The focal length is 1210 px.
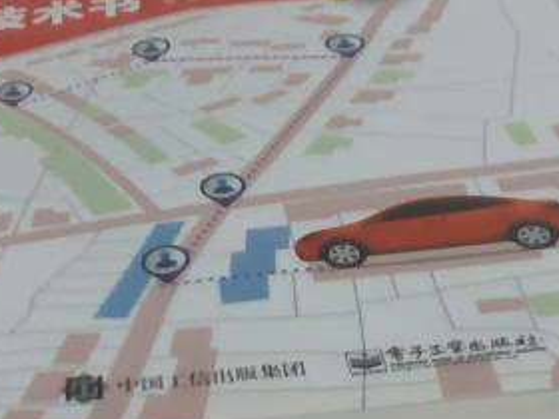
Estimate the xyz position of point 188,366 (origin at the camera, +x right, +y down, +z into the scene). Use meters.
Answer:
(-0.017, 0.029, 0.224)

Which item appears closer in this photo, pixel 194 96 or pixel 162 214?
pixel 162 214

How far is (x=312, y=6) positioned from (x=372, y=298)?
0.122 meters

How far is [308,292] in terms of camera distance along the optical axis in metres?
0.241

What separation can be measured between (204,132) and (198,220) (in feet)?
0.114

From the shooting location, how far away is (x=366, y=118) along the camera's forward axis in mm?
293

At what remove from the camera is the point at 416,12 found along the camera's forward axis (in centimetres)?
33.3

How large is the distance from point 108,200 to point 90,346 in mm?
48

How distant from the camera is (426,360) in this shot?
225 mm

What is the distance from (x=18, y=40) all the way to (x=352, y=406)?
0.163 m

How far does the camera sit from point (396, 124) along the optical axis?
0.290 metres

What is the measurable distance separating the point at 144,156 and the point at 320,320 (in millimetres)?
70

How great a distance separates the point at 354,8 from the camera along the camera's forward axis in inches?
13.22

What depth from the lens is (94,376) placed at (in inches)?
8.74

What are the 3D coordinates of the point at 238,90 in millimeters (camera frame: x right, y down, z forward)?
(-10, -29, 304)

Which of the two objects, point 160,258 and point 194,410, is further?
point 160,258

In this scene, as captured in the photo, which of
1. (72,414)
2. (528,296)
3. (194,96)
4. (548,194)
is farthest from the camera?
(194,96)

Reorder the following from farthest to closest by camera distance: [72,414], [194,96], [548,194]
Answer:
[194,96] → [548,194] → [72,414]

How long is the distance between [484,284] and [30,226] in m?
0.096

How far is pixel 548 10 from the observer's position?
0.335 metres

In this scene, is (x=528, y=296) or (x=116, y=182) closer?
(x=528, y=296)

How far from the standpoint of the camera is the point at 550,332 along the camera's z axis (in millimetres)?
232

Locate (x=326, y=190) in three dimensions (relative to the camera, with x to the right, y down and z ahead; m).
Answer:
(0.010, -0.004, 0.269)
